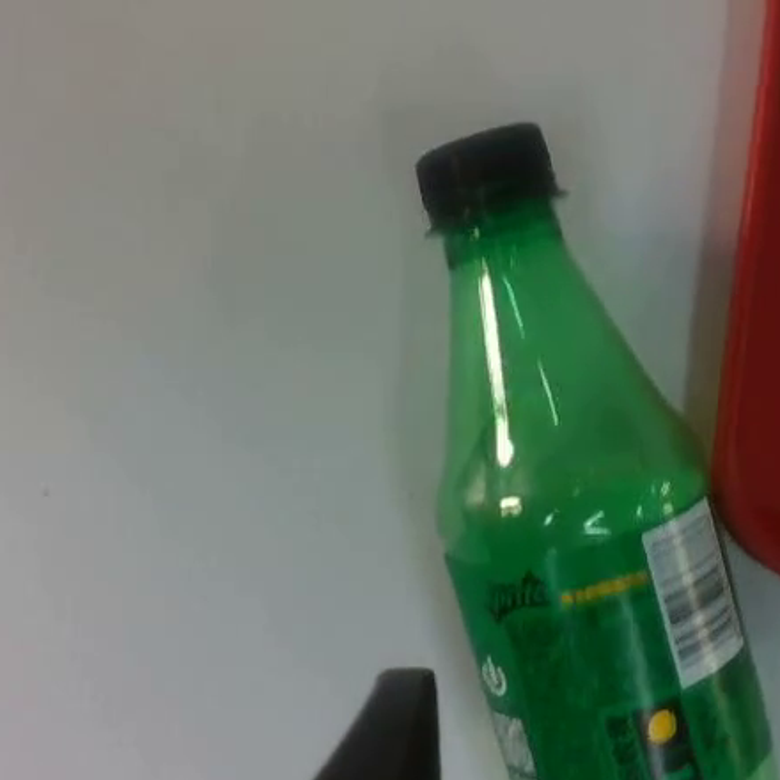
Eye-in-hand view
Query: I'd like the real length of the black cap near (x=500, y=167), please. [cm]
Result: approx. 2.8 cm
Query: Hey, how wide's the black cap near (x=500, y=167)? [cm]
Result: approx. 1.5 cm
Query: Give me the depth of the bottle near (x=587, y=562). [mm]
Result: approx. 214 mm
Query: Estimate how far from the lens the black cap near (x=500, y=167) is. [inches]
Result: approx. 8.7 in
